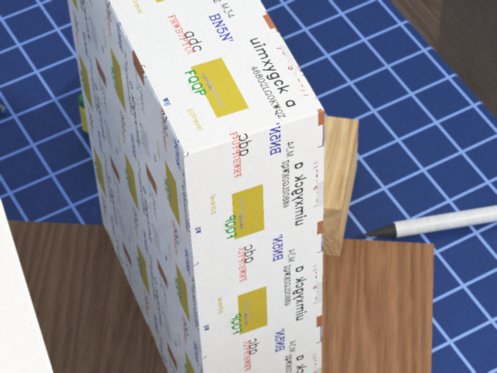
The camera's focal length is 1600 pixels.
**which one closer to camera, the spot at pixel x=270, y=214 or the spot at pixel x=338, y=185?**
the spot at pixel x=270, y=214

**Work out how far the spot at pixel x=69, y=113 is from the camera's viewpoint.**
930 millimeters

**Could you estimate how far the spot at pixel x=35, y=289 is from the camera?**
848 millimeters

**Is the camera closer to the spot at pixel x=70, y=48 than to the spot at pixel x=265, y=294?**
no

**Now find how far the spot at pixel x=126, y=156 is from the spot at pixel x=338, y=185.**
152 millimeters

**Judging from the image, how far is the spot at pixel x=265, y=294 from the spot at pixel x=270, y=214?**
53 millimeters

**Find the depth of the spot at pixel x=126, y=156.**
723 millimeters

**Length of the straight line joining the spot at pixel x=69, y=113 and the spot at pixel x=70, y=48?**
52 millimeters

